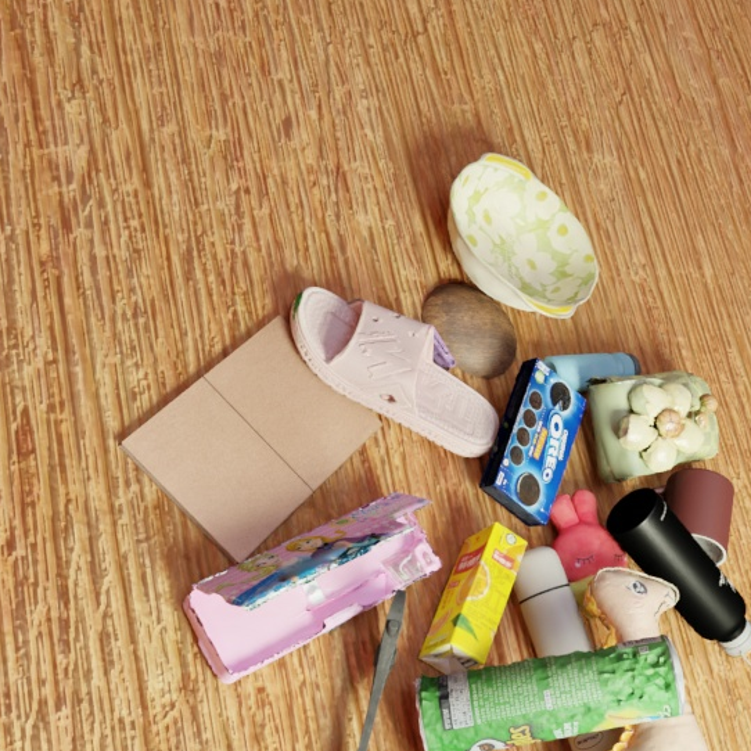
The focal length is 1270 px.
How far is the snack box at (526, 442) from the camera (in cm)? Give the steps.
Edge pixels: (557, 371), (508, 511)
Physical size ≈ 14.8 cm
Apparent size = √((557 - 508)² + (511 - 371)²) = 148 px
Depth = focal length · physical size / apparent size = 1270 · 14.8 / 148 = 127.0 cm
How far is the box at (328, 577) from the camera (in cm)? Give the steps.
Edge pixels: (187, 619), (426, 500)
Physical size ≈ 22.4 cm
Apparent size = √((426 - 187)² + (619 - 500)²) = 267 px
Depth = focal length · physical size / apparent size = 1270 · 22.4 / 267 = 106.5 cm
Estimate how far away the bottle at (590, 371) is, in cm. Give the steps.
Edge pixels: (553, 369), (639, 364)
Physical size ≈ 9.3 cm
Apparent size = √((639 - 553)² + (369 - 364)²) = 86 px
Depth = focal length · physical size / apparent size = 1270 · 9.3 / 86 = 137.3 cm
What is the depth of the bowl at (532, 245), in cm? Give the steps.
Edge pixels: (456, 176), (584, 303)
Physical size ≈ 19.2 cm
Apparent size = √((584 - 456)² + (303 - 176)²) = 180 px
Depth = focal length · physical size / apparent size = 1270 · 19.2 / 180 = 135.5 cm
